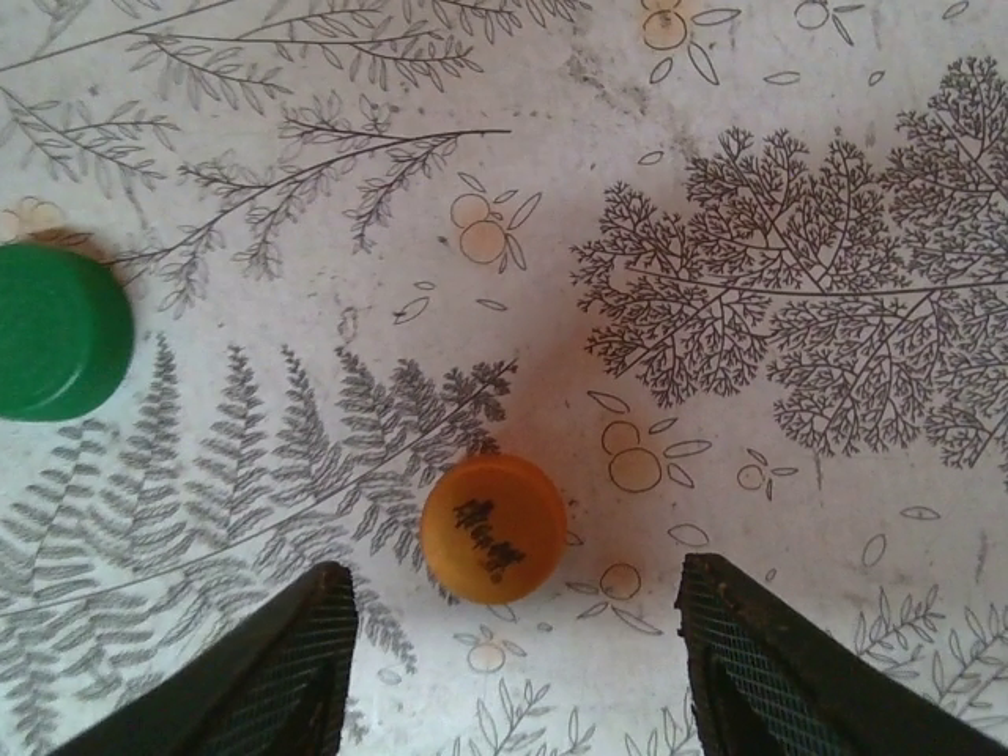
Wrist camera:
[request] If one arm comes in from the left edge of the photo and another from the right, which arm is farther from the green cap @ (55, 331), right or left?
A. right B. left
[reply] A. right
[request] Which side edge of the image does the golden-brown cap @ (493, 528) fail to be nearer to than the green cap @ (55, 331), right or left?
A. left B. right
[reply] A. left
